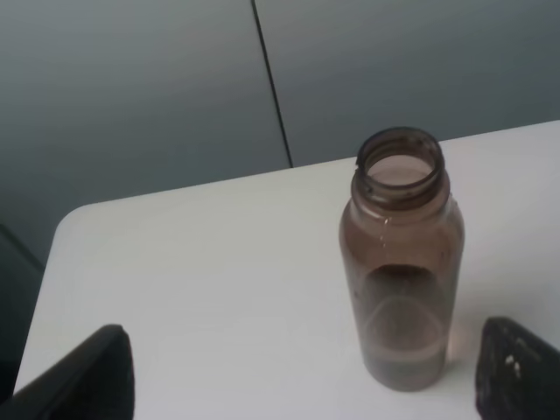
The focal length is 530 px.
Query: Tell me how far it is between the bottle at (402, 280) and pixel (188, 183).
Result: 492 mm
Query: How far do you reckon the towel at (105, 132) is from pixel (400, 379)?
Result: No towel in view, so I can't say.
